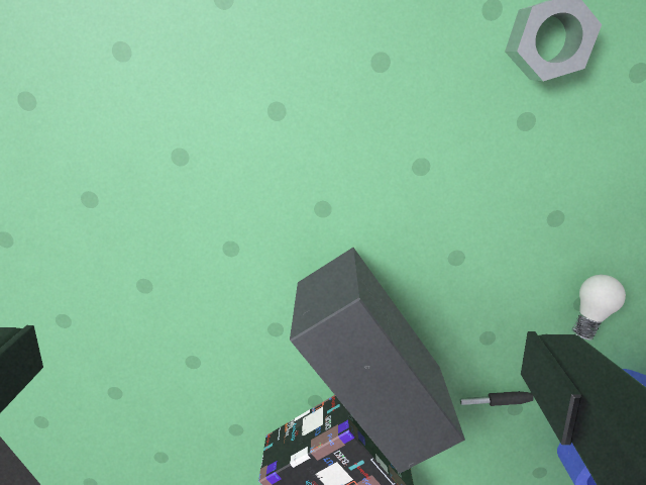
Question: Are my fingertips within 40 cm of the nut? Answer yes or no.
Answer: yes

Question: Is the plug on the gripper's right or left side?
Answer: right

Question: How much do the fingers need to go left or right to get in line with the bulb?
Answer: right: 14.9 cm

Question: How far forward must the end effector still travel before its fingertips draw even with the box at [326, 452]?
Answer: about 13.9 cm

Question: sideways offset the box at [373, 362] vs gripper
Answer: right: 2.9 cm

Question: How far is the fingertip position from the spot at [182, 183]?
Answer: about 19.0 cm

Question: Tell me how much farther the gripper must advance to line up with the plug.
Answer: about 17.2 cm

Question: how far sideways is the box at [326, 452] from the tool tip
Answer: right: 0.7 cm

